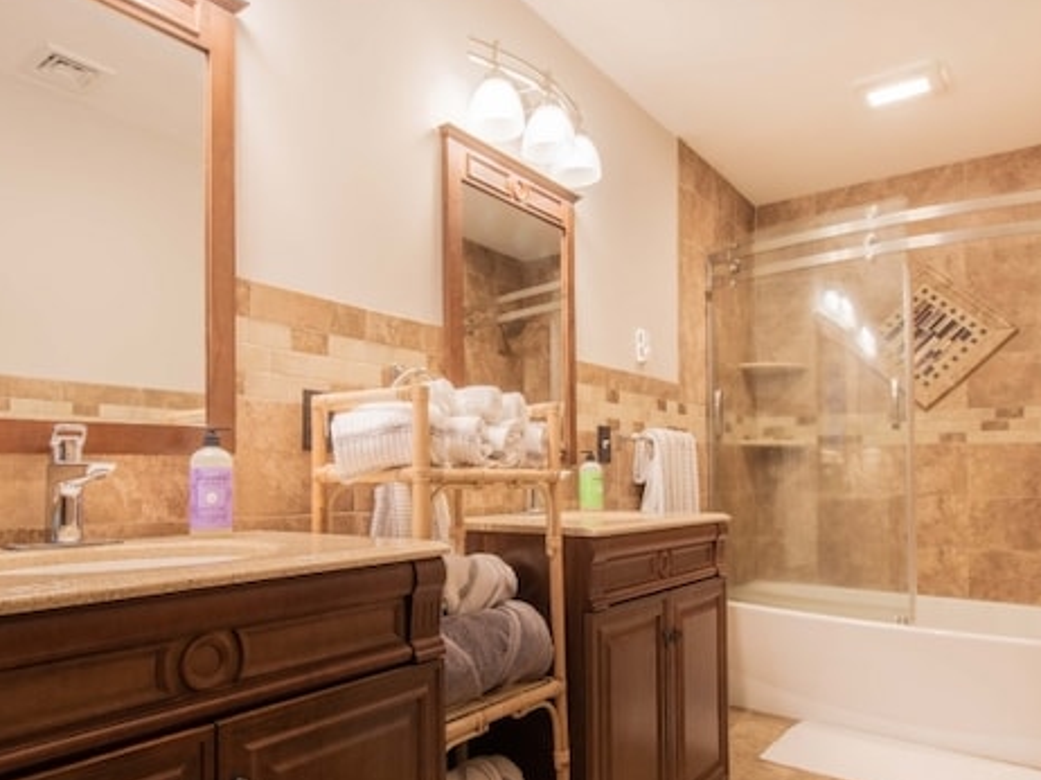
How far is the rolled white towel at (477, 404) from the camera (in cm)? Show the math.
Edge pixels: (453, 403), (501, 403)
Real size ≈ 9.7 cm
Apparent size = 501 - 453 = 48 px
Focal length ≈ 720 px
Distance from the camera = focal length * real size / apparent size = 720 * 9.7 / 48 = 145.5 cm
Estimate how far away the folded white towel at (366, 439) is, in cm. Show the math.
Edge pixels: (331, 439), (412, 439)
Real size ≈ 15.3 cm
Apparent size = 412 - 331 = 81 px
Distance from the camera = focal length * real size / apparent size = 720 * 15.3 / 81 = 136.0 cm
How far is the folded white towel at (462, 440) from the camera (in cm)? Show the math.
Edge pixels: (431, 446), (487, 446)
Real size ≈ 10.5 cm
Apparent size = 487 - 431 = 56 px
Distance from the camera = focal length * real size / apparent size = 720 * 10.5 / 56 = 135.0 cm
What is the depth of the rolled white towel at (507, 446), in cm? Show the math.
Edge pixels: (506, 421), (506, 466)
Real size ≈ 9.1 cm
Apparent size = 466 - 421 = 45 px
Distance from the camera = focal length * real size / apparent size = 720 * 9.1 / 45 = 145.6 cm
